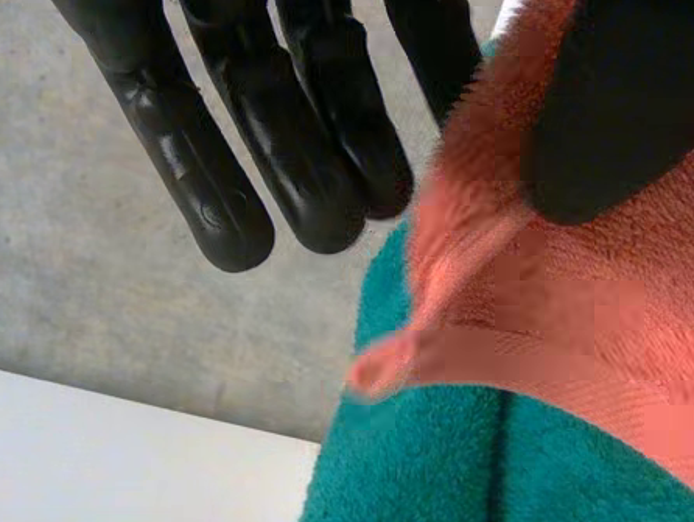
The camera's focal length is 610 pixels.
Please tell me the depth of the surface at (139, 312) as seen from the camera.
about 58.0 cm
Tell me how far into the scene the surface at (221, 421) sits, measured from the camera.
about 61.5 cm
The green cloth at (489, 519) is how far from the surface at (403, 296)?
about 10.3 cm
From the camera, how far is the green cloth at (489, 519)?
about 20.9 cm
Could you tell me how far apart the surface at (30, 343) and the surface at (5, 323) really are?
about 2.7 cm
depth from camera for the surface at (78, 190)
about 54.5 cm
